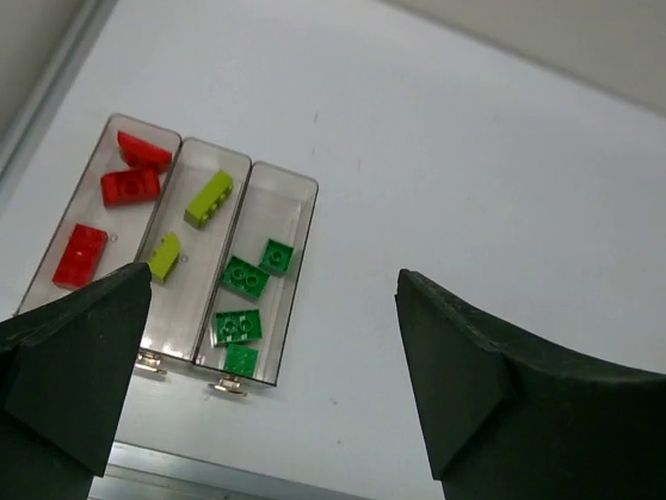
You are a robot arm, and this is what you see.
After spinning the image half a turn, is the red plastic brick at <137, 153> on the left-hand side?
a: yes b: no
b: no
Poking the green brick at <244, 278> so it drifts toward the red plastic brick at <137, 153>: left or right side, as the camera sees it?
a: left b: right
b: right
Which side of the photo, top or bottom, should a crop start from so that the green brick at <244, 278> disappears before the red plastic brick at <137, 153>?
a: bottom b: top
a: bottom
